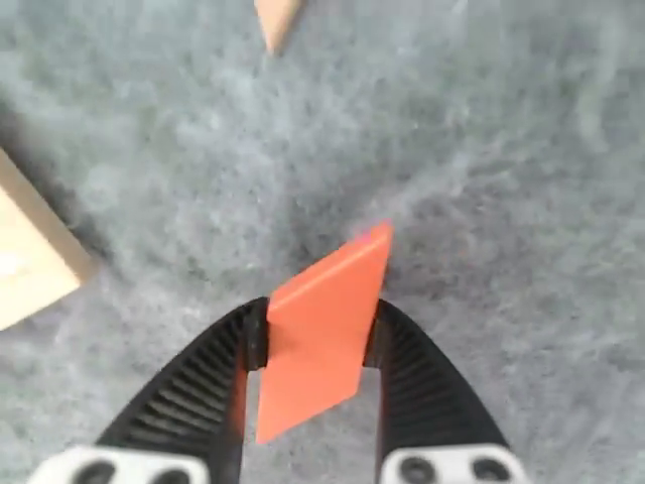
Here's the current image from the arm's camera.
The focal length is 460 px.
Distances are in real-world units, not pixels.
Can you estimate how far the point at x=100, y=214 is from the point at x=405, y=167? A rough figure will do. Spell it out.
eight centimetres
Can you estimate how far the point at x=578, y=426 is from the point at x=253, y=74? A rough figure will do. Spell it out.
fifteen centimetres
Can you estimate how far the point at x=119, y=194 is from the point at x=523, y=65? A rough figure will do. Spell it out.
eleven centimetres
Give the depth of the point at x=523, y=65 relative to the camera. A rough figure will do. Spell it out.
eleven centimetres
What's the depth to the point at x=578, y=426? A rough figure will do. Spell it out.
fifteen centimetres
